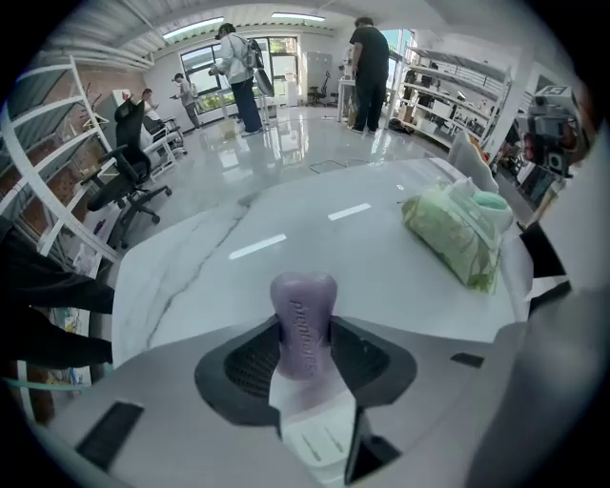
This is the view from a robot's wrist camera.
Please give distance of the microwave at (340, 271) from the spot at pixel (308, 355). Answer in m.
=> not in frame
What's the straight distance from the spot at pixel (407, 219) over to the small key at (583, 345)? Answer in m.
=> not in the image
